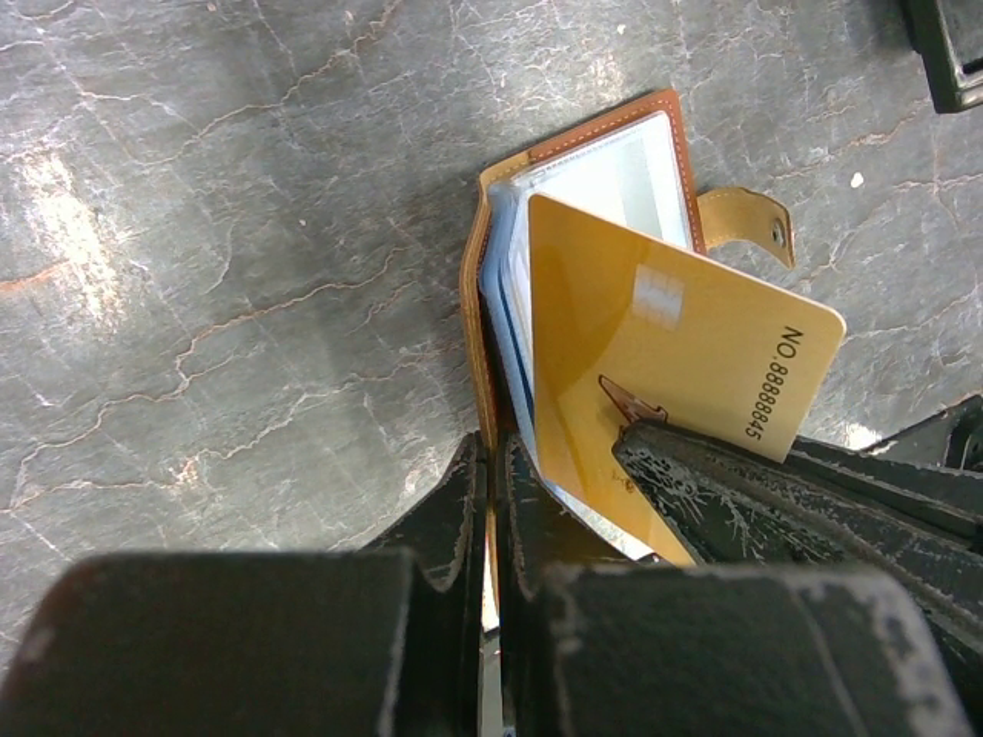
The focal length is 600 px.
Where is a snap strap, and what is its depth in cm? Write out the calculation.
Position in the image: (751, 220)
Opposite edges: (700, 214), (794, 233)
Size in pixels = sqrt((794 - 700)^2 + (233 - 214)^2) = 96 px
True size: about 3.5 cm
Depth = focal length * true size / size in pixels = 600 * 3.5 / 96 = 21.9 cm
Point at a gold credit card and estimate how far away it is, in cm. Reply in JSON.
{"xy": [676, 353], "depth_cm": 10.8}
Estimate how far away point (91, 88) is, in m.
0.14
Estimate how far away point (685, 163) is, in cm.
21.3
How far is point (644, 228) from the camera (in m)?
0.22
